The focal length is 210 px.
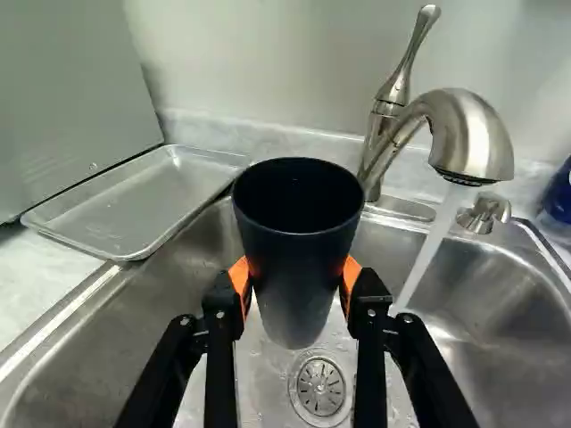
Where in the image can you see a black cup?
(300, 254)

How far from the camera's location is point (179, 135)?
0.53 m

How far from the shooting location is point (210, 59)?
43.2 centimetres

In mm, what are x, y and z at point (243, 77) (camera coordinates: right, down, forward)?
(-103, -300, 436)

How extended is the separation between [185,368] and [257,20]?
0.51 metres

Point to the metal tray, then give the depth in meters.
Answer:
(135, 201), 0.390 meters

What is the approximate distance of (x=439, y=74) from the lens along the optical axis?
13.74 inches

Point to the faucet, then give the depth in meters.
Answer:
[468, 142], 0.142 meters

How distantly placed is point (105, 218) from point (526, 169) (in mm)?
732

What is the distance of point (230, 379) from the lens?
0.09 meters

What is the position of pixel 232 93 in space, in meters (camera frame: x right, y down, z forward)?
(-0.132, -0.282, 0.461)

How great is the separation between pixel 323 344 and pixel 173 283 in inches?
11.71

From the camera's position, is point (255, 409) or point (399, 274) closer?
point (255, 409)

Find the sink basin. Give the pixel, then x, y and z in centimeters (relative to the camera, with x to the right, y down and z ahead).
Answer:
[201, 276], at (-16.7, 9.8, 38.7)

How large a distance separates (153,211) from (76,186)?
13.6 centimetres

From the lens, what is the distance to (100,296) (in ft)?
0.81

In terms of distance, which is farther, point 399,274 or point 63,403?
point 399,274

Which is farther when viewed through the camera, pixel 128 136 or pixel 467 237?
pixel 128 136

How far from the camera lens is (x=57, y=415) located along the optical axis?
19.8 centimetres

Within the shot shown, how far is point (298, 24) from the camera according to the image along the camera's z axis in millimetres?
361

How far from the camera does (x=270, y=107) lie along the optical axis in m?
0.46
